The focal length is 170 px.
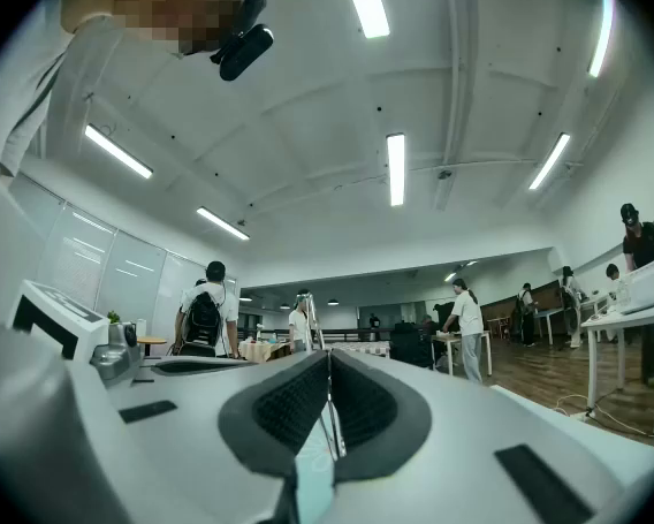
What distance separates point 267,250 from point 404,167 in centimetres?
393.1

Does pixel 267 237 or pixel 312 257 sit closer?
pixel 312 257

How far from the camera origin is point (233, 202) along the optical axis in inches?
146.19

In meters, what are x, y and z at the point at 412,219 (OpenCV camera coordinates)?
(1.993, -1.003, 3.750)

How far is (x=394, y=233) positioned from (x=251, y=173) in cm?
329.0

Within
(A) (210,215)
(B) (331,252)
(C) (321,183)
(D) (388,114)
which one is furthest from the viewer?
(B) (331,252)

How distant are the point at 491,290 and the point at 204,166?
26.937ft

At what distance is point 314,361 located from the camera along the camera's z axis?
93mm

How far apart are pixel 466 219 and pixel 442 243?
0.939 meters

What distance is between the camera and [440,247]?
3.373 meters

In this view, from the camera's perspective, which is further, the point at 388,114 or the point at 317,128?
the point at 317,128

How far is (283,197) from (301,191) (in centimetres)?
44.5

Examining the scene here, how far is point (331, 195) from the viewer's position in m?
3.556

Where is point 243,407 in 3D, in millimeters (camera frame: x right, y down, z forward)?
(-28, 48, 45)

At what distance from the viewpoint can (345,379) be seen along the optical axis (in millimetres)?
87

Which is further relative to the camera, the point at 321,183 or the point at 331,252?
the point at 331,252

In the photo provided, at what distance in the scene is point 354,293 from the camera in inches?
209.13

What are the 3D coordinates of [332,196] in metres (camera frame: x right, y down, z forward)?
(0.107, -1.397, 3.571)

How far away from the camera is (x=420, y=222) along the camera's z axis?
3.670 metres

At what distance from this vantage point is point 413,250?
139.34 inches

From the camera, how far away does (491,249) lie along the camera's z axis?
9.701ft

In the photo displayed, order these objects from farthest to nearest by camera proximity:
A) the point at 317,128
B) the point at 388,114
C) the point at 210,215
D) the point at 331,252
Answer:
1. the point at 331,252
2. the point at 210,215
3. the point at 317,128
4. the point at 388,114

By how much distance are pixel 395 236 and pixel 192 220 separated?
490.0 centimetres
